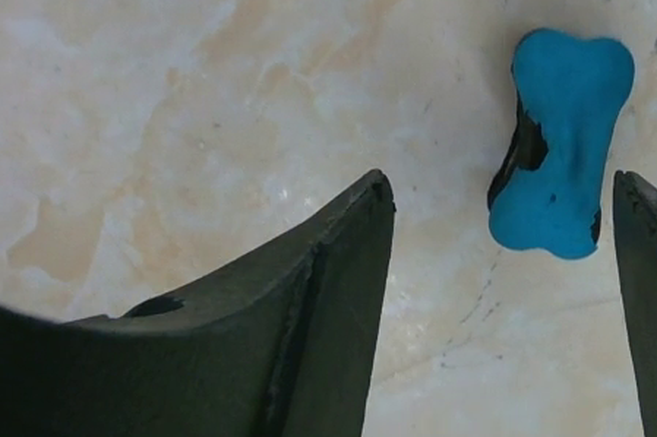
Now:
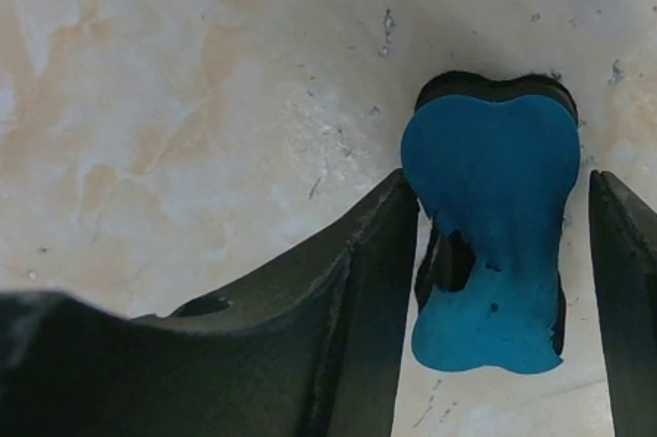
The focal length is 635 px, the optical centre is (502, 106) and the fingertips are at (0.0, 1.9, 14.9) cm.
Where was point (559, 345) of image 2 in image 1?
[596, 235]
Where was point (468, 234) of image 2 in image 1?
[546, 131]
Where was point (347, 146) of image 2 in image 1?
[460, 74]
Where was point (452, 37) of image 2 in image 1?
[550, 5]
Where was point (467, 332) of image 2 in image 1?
[531, 214]
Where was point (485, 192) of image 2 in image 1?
[563, 101]
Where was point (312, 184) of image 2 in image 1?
[428, 101]
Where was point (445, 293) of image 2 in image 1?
[524, 171]
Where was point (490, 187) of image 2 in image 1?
[567, 98]
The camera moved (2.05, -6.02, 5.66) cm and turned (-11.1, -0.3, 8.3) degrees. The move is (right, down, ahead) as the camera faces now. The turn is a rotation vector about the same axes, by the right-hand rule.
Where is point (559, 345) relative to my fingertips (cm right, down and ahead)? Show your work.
In image 1: (596, 235)
Lens distortion: small
Without the rotation = (596, 235) rotated by (11.1, 0.3, -8.3) degrees = (606, 96)
Shift in y = 96 - 345 = -249 px
Pixels from centre = 96 - 106 = -10 px
Depth = (focal length · move down - pixels from centre · move ahead) / shift = (635 · (-6.02) - (-10) · 5.66) / (-249) = (-3822.7 - (-56.6)) / (-249) = -3766.1 / (-249) = 15.1 cm
Right of the camera = (x - centre x) · depth / focal length = (559 - 502) · 15.1 / 635 = 1.4 cm
Down from the camera = (y - centre y) · depth / focal length = (345 - 106) · 15.1 / 635 = 5.7 cm
Offset = (right, down, depth) - fingertips = (1.4, 5.7, 15.1) - (0.0, 1.9, 14.9) = (1.4, 3.8, 0.2) cm
Would closing now pinch that exact spot? no
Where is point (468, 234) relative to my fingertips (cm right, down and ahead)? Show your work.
In image 1: (546, 131)
Lens distortion: small
Without the rotation = (546, 131) rotated by (11.1, 0.3, -8.3) degrees = (544, 1)
Shift in y = 1 - 234 = -233 px
Pixels from centre = 1 - 106 = -105 px
Depth = (focal length · move down - pixels from centre · move ahead) / shift = (635 · (-6.02) - (-105) · 5.66) / (-233) = (-3822.7 - (-594.3)) / (-233) = -3228.4 / (-233) = 13.9 cm
Right of the camera = (x - centre x) · depth / focal length = (468 - 502) · 13.9 / 635 = -0.7 cm
Down from the camera = (y - centre y) · depth / focal length = (234 - 106) · 13.9 / 635 = 2.8 cm
Offset = (right, down, depth) - fingertips = (-0.7, 2.8, 13.9) - (0.0, 1.9, 14.9) = (-0.7, 0.9, -1.0) cm
Would closing now pinch that exact spot? yes
